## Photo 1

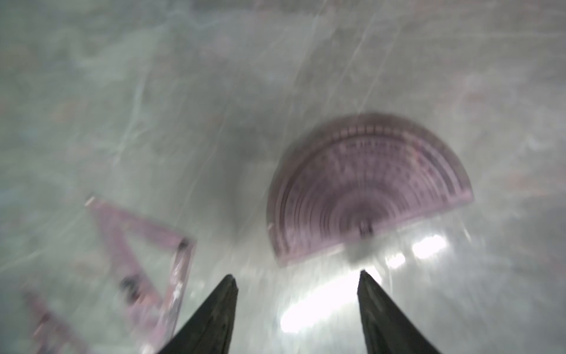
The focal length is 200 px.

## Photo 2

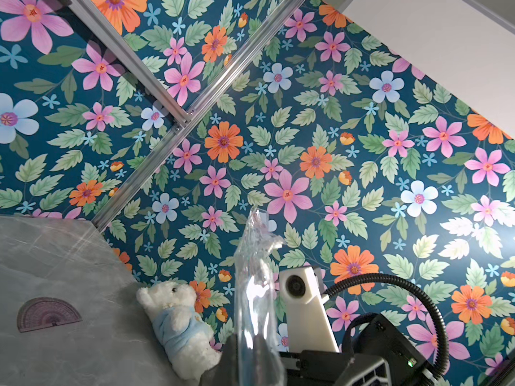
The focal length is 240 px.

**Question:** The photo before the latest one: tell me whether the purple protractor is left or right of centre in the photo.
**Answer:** right

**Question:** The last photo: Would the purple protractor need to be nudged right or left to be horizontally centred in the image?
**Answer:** right

